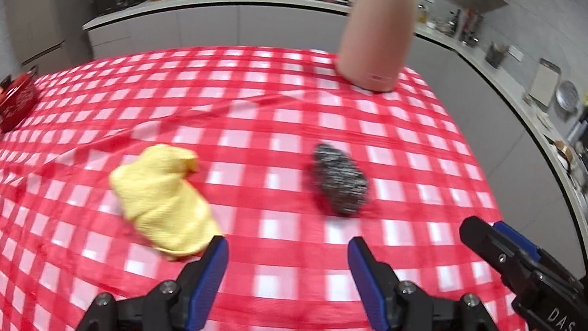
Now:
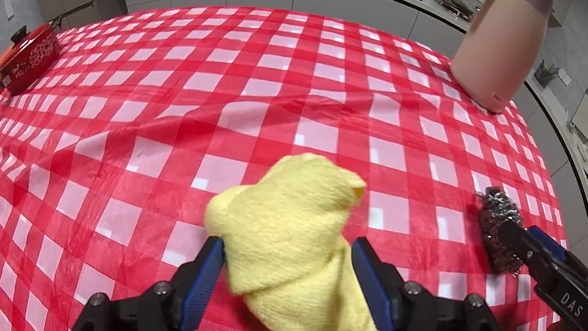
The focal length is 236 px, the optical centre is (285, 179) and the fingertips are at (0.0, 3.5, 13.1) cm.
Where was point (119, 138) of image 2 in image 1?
[81, 151]
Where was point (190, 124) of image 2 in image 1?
[118, 138]
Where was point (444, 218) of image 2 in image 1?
[275, 175]
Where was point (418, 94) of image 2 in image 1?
[281, 92]
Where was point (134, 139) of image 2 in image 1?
[89, 150]
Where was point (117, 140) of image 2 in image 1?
[80, 152]
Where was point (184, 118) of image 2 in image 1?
[116, 135]
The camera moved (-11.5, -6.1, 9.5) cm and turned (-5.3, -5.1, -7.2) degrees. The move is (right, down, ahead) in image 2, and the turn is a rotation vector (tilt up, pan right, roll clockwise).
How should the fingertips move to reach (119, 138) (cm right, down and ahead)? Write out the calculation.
Match in image 1: (81, 151)
Lens distortion: too large to triangulate
Depth ≈ 15.7 cm
Right of the camera ≈ -13.7 cm
Down from the camera ≈ -3.4 cm
From the fingertips = (right, down, depth) - fingertips = (-13.7, -3.4, 15.7) - (0.0, 3.5, 13.1) = (-13.7, -6.9, 2.6) cm
Would the fingertips close on that exact spot? no
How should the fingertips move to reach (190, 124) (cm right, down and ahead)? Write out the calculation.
Match in image 1: (118, 138)
Lens distortion: too large to triangulate
Depth ≈ 17.1 cm
Right of the camera ≈ -7.4 cm
Down from the camera ≈ -4.3 cm
From the fingertips = (right, down, depth) - fingertips = (-7.4, -4.3, 17.1) - (0.0, 3.5, 13.1) = (-7.4, -7.8, 4.0) cm
Would the fingertips close on that exact spot? no
